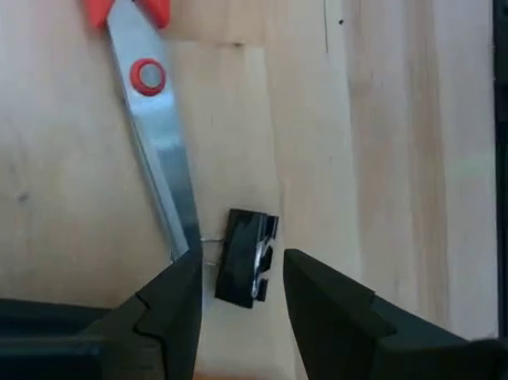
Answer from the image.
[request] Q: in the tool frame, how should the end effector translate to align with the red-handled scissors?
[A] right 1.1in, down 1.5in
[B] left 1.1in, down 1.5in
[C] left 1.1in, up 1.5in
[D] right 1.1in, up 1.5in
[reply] [C]
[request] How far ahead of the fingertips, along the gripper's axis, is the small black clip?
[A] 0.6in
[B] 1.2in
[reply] [A]
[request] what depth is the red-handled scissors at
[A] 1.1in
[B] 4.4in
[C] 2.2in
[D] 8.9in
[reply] [B]
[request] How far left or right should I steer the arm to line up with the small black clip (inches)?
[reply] right 0.1in
